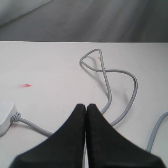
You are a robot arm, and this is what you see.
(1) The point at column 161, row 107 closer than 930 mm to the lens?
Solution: Yes.
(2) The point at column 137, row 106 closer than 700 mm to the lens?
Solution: Yes.
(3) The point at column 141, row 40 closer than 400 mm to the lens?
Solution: No.
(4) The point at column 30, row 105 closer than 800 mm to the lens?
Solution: Yes.
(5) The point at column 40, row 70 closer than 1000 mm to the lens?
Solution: Yes.
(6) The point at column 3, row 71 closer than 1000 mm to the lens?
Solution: Yes.
